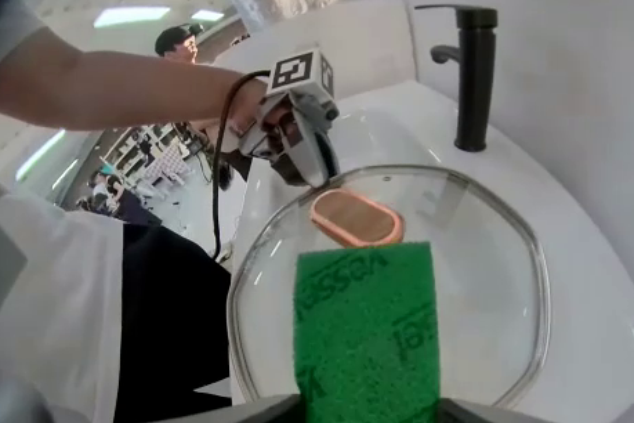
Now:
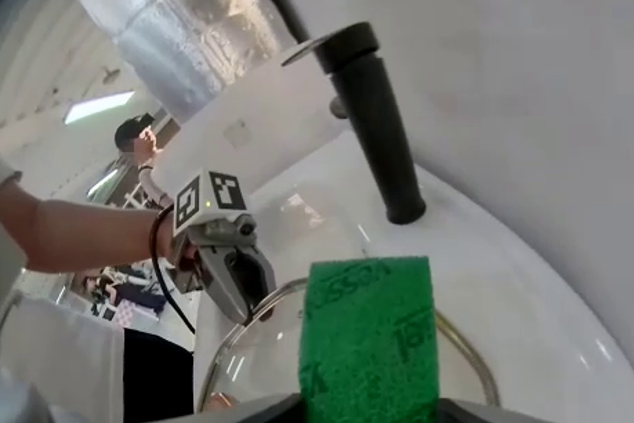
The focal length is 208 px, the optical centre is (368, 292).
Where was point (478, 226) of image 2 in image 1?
[525, 166]
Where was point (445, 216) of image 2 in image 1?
[500, 155]
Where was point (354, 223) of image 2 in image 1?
[422, 145]
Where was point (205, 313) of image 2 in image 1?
[253, 194]
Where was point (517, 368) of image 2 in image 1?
[549, 251]
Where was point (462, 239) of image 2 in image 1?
[512, 171]
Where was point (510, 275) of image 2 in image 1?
[545, 198]
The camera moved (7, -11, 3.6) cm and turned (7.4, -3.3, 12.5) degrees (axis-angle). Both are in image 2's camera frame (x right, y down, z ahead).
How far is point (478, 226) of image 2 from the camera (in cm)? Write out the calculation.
Same point in image 1: (525, 166)
Lens distortion: too large to triangulate
Estimated depth ≈ 17.9 cm
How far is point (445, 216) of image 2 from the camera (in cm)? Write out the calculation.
Same point in image 1: (500, 155)
Lens distortion: too large to triangulate
Estimated depth ≈ 20.1 cm
